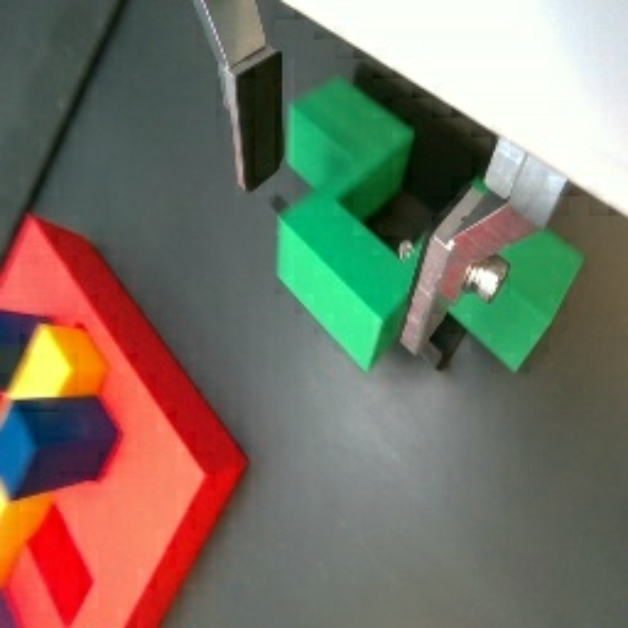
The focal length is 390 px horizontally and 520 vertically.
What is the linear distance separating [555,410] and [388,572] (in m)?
0.120

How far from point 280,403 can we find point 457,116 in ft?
0.612

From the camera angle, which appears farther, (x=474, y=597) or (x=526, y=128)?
(x=474, y=597)

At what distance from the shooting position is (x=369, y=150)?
0.692 feet

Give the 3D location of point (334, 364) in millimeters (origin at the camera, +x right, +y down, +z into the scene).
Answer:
(19, 24, 260)

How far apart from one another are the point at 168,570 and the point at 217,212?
0.651 ft

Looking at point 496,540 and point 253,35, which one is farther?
point 496,540

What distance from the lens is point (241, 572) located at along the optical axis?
270mm

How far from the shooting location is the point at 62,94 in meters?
0.376

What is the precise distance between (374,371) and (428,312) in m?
0.128

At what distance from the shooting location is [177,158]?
12.99 inches

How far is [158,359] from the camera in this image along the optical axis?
0.289 meters

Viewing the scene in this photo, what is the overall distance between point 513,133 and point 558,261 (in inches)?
5.71

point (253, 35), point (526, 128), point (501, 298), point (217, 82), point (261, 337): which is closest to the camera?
point (526, 128)

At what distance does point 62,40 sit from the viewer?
0.364 m

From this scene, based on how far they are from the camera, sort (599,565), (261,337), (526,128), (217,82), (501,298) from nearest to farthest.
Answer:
(526,128) → (501,298) → (599,565) → (261,337) → (217,82)

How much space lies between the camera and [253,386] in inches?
11.06

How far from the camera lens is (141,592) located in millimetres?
236

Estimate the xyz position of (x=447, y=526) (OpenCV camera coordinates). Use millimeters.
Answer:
(83, 93, 225)

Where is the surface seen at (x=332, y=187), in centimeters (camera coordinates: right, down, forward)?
(1.3, -4.9, 19.3)

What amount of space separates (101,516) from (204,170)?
0.682 feet

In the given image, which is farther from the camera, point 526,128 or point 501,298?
point 501,298

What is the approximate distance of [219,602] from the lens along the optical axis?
0.897 feet
